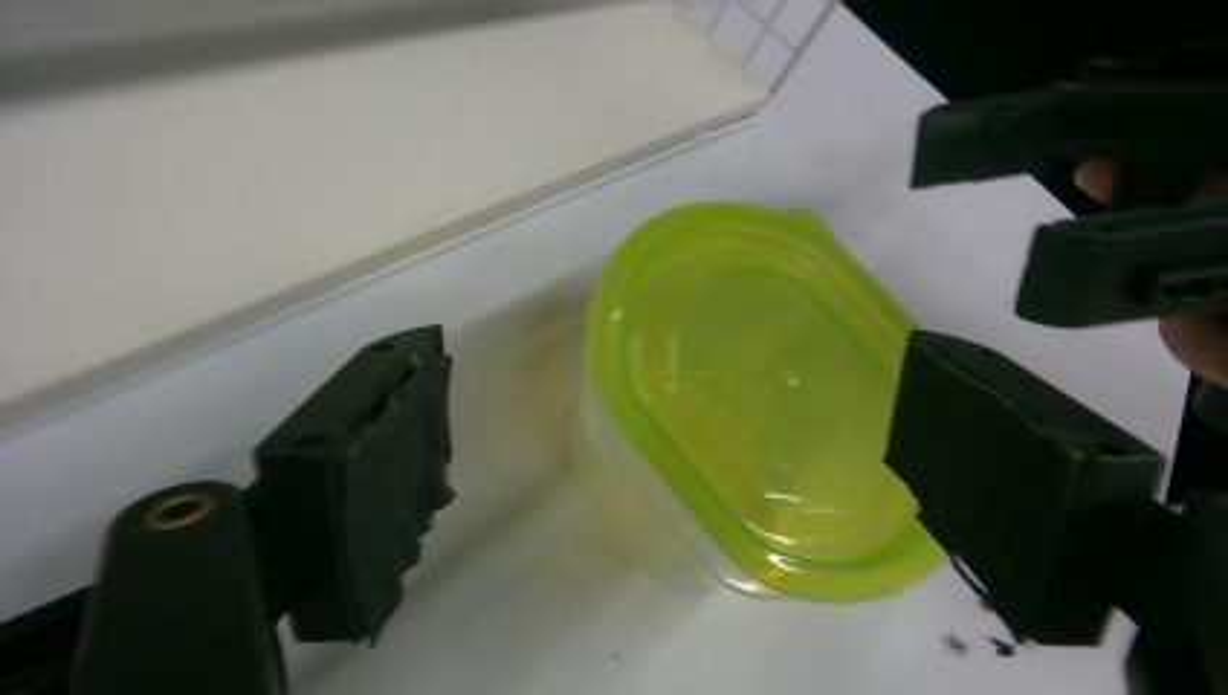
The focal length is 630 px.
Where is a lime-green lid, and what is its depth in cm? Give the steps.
Pixel: (748, 331)
Edges: (644, 229), (929, 568)
Apparent size = √((929 − 644)² + (568 − 229)²) = 443 px
Real size ≈ 10.1 cm
Depth = focal length × real size / apparent size = 630 × 10.1 / 443 = 14.4 cm
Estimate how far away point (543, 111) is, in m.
0.241
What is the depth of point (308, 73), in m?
0.204
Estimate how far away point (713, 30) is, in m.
0.331
